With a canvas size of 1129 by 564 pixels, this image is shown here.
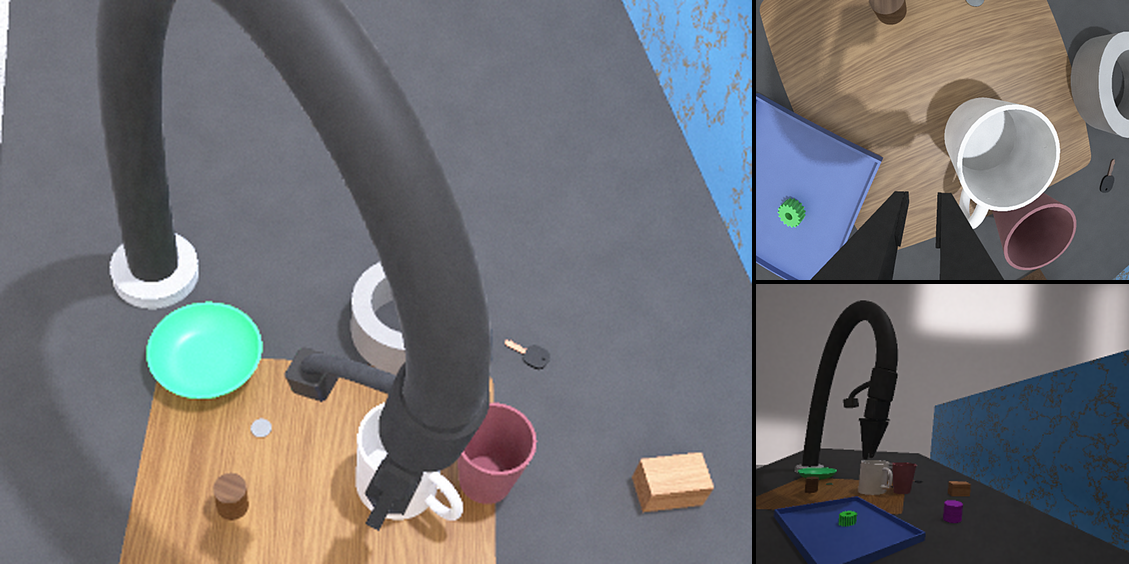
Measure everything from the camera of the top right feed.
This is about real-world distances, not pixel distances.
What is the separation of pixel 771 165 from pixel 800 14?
16.8 centimetres

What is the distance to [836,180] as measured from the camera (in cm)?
23.0

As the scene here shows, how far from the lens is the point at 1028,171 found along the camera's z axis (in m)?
0.194

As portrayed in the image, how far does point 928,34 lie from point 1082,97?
17.1 centimetres

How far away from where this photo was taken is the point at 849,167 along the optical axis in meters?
0.228

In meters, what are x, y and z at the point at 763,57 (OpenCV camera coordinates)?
(-0.193, -0.090, 0.195)

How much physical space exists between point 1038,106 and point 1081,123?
0.064 m

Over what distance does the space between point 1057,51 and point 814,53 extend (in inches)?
9.95

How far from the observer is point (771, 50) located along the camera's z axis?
194mm

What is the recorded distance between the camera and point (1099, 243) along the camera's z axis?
29.7 cm

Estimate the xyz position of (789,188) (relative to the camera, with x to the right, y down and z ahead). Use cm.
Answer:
(-17.3, 5.5, 22.7)

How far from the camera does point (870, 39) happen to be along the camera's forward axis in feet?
0.672

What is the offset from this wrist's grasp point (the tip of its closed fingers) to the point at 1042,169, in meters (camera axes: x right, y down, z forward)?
(0.091, -0.011, 0.038)

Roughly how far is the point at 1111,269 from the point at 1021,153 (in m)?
0.351

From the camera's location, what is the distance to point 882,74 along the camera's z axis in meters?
0.214

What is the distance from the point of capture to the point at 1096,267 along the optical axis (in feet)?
1.026

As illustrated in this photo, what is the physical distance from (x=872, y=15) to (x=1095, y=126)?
26.6 cm

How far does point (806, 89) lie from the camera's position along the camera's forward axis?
0.684 feet

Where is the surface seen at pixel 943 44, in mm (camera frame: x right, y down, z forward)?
(1, -91, 213)
